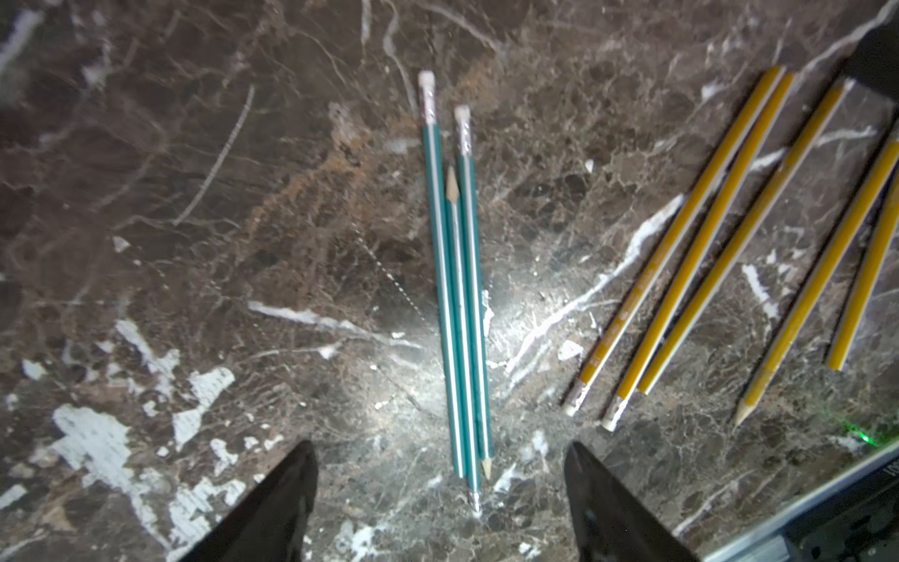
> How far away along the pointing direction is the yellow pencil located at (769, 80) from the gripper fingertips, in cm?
11.4
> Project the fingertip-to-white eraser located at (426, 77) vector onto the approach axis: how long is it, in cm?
9.4
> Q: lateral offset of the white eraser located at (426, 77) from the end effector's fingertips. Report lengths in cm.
left: 0.6
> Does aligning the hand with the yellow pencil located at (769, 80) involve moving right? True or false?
True
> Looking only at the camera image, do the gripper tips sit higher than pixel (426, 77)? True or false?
False
